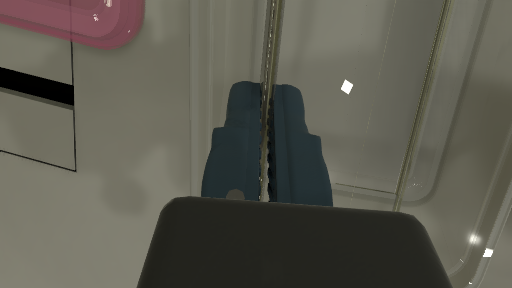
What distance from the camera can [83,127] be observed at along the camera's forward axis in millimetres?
352

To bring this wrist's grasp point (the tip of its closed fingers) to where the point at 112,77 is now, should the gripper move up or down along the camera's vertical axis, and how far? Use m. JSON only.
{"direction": "up", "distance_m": 0.034}

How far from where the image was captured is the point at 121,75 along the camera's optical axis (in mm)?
324

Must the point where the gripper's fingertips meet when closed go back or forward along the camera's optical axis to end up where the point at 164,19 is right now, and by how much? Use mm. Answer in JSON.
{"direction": "forward", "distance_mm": 130}

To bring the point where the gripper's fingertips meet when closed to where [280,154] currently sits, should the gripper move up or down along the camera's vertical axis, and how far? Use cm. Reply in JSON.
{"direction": "down", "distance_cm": 1.9}

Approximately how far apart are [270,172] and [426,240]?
8.2 cm

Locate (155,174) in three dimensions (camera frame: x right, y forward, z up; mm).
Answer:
(-83, 357, -25)

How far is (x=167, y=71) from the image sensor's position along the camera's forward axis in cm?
31.5

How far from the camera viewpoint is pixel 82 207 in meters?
0.39

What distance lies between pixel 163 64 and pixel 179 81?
16 millimetres

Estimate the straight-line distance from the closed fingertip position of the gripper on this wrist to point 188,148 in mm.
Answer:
181

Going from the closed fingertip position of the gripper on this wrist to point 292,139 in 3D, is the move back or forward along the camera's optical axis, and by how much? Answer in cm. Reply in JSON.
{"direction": "back", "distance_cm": 4.1}

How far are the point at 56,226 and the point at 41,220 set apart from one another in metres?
0.02

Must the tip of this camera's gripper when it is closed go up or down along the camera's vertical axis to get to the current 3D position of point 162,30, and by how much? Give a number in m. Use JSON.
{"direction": "up", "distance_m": 0.063}

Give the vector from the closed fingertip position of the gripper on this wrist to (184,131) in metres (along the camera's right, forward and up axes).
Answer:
(-0.058, 0.165, -0.006)

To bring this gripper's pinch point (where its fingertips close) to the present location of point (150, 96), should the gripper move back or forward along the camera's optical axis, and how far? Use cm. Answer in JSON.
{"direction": "forward", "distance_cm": 15.9}

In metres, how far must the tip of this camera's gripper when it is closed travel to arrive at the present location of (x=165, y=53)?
0.16

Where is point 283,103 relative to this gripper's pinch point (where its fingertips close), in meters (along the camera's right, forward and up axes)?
(0.006, -0.020, -0.002)

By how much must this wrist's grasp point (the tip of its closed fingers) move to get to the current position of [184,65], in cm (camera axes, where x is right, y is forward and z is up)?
(-5.4, 14.2, 4.0)

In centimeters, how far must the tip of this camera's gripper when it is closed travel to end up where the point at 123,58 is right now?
18.6
